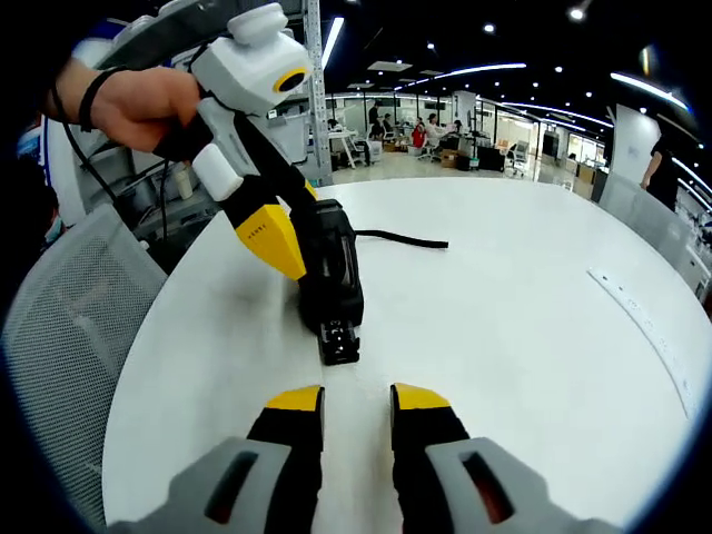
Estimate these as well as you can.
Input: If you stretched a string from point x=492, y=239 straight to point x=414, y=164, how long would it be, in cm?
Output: 454.6
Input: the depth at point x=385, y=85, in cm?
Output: 470.7
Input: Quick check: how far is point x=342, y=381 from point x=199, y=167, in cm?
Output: 15.9
